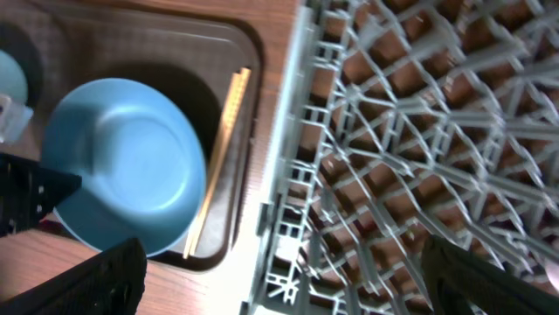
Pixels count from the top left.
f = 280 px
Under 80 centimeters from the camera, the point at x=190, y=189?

yes

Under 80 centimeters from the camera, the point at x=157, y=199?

yes

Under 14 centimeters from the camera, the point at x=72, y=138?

no

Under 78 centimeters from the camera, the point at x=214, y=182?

yes

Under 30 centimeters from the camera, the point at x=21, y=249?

no

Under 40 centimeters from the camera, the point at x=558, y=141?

yes

